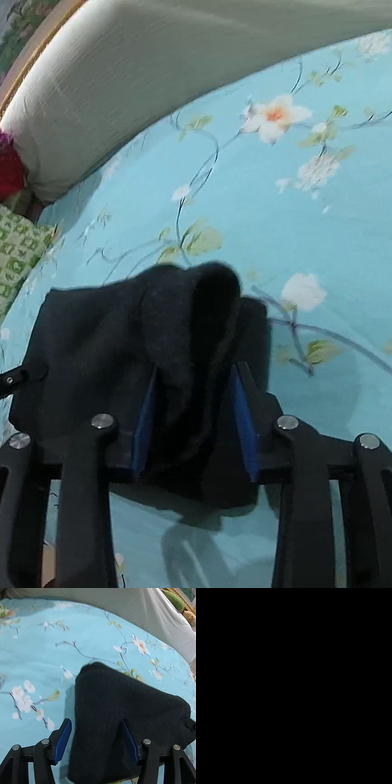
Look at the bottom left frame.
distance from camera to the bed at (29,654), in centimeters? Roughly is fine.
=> The camera is 19 centimeters from the bed at (29,654).
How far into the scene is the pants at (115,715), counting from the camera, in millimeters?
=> 113 millimeters from the camera.
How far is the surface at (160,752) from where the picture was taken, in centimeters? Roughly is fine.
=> It's about 6 centimeters away.
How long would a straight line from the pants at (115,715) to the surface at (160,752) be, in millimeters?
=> Best guess: 63 millimeters.
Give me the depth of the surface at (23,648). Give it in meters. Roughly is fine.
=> Estimated at 0.19 meters.
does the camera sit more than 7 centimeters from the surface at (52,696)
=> Yes
